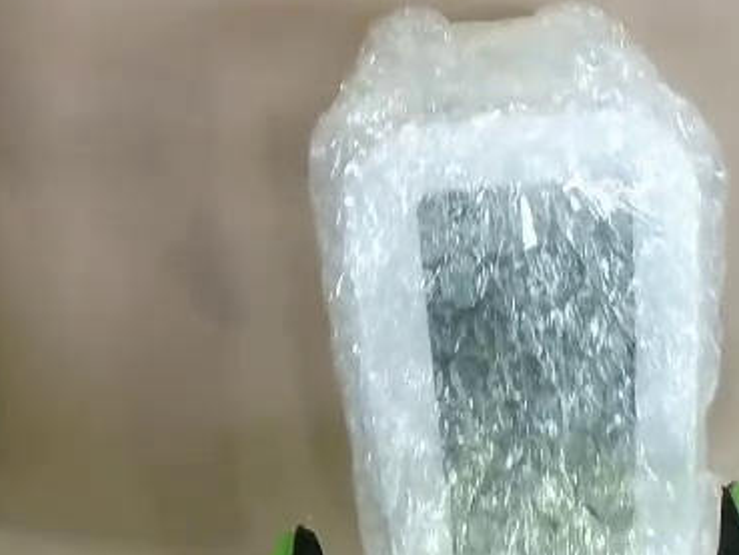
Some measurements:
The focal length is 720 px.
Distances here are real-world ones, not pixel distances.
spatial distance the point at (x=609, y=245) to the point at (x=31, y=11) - 17.4 cm
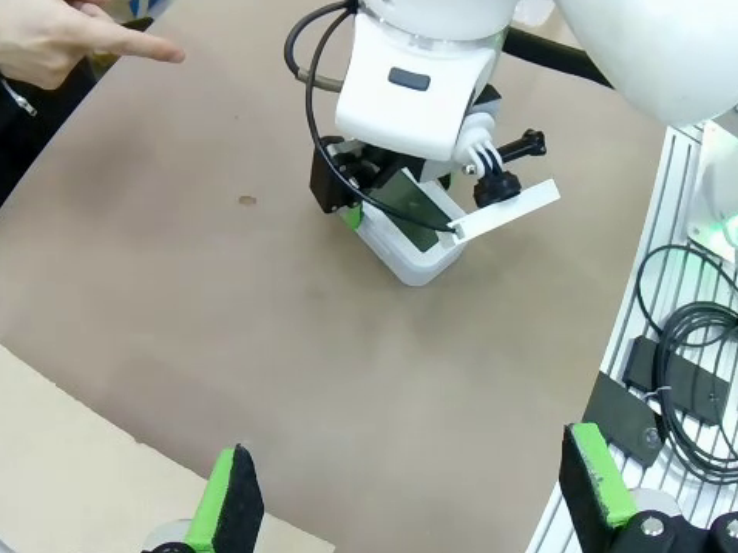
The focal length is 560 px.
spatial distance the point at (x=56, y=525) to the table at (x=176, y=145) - 32.7 cm
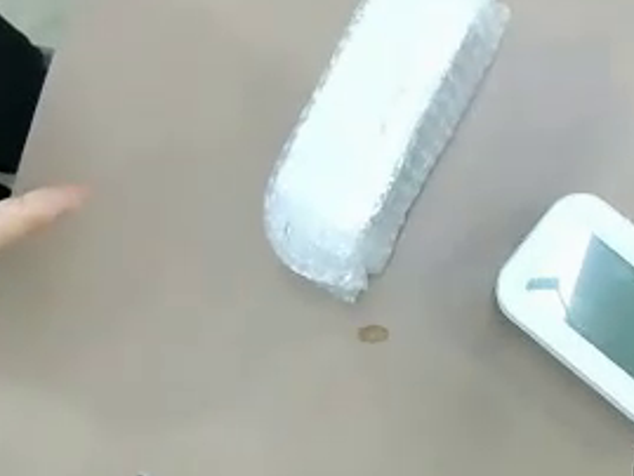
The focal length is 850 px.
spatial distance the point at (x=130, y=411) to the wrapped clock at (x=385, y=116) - 20.6 cm
